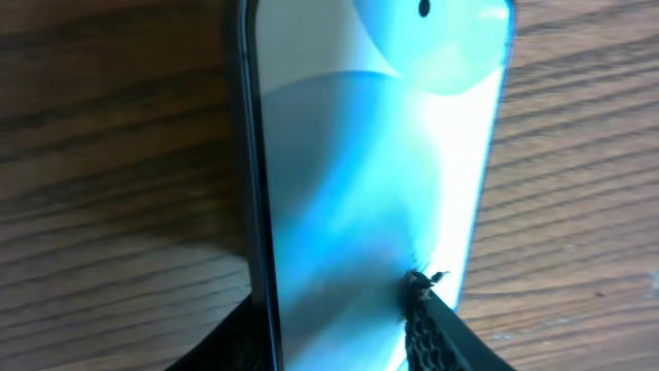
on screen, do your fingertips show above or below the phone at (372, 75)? Below
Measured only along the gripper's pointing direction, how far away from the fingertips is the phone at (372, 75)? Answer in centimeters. Around 1.0 centimeters
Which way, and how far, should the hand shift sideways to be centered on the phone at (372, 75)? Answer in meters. 0.011 meters to the right
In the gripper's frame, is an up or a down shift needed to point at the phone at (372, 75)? Up
